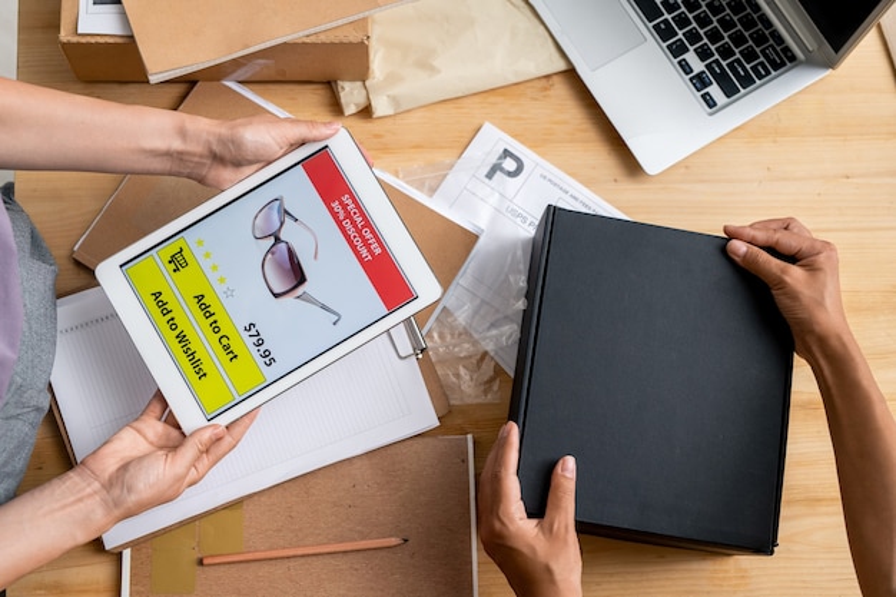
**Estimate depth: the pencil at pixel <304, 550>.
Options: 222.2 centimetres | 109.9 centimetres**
109.9 centimetres

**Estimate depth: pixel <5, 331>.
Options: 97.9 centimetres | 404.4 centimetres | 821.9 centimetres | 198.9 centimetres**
97.9 centimetres

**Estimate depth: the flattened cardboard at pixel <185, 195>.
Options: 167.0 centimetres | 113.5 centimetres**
113.5 centimetres

